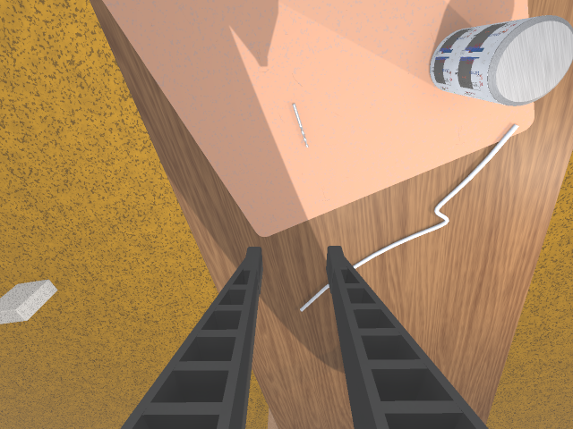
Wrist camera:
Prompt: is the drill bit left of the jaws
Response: Nope.

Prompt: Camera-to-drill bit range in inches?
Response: 14.4 inches.

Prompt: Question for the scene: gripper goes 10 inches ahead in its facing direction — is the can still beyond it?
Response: Nope.

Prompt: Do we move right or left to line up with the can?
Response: Right.

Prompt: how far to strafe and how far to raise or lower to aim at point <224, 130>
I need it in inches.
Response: Left 3.5 inches / up 0.1 inches.

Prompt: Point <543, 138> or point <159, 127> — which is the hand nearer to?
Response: Point <159, 127>.

